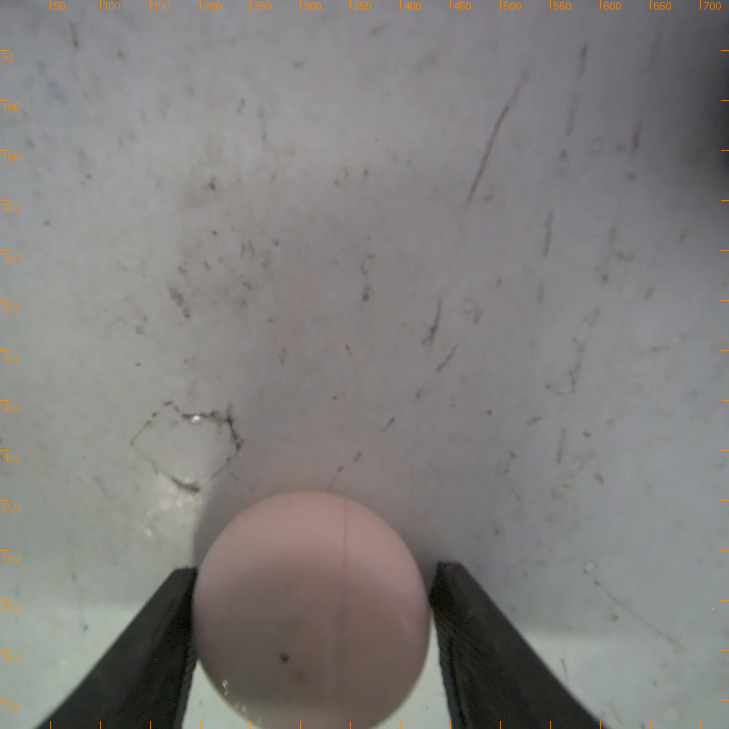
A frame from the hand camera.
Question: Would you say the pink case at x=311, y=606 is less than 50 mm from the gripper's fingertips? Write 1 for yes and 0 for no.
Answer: 1

